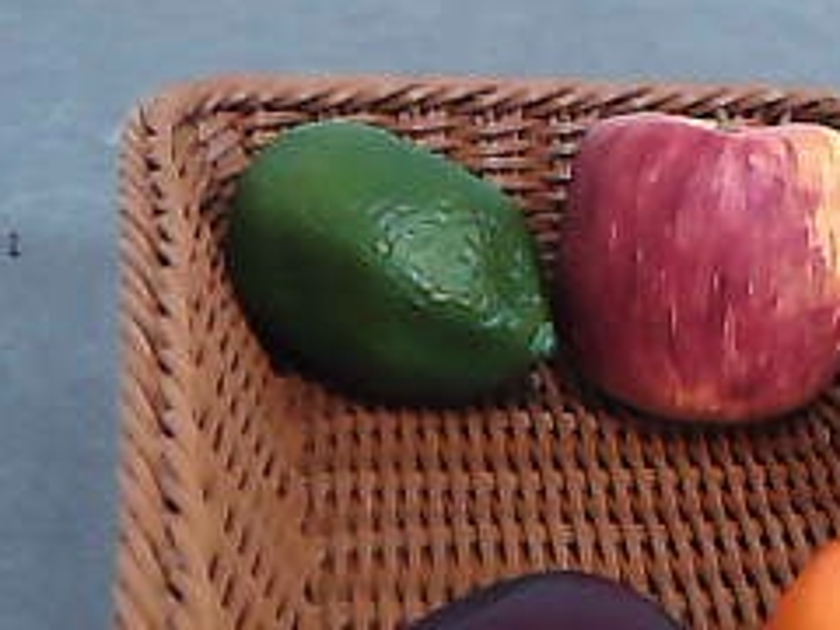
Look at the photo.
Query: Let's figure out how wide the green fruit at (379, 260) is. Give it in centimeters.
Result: 5.6cm
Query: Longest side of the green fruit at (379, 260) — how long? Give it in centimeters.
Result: 8.1cm
